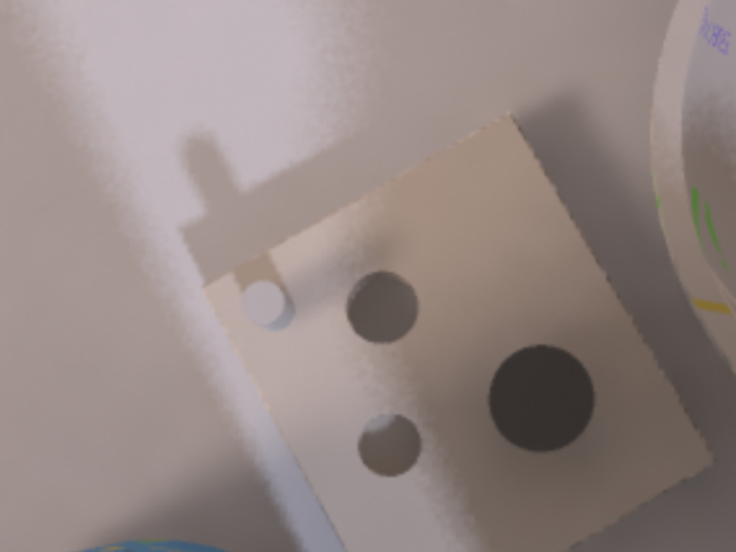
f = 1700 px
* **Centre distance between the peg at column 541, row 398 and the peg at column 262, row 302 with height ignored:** 2 inches
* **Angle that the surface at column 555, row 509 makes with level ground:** 0 degrees
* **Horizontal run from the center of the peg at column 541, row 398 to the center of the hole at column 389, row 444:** 1 inch
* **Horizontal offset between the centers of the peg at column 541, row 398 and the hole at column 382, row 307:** 1 inch
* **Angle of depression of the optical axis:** 83 degrees
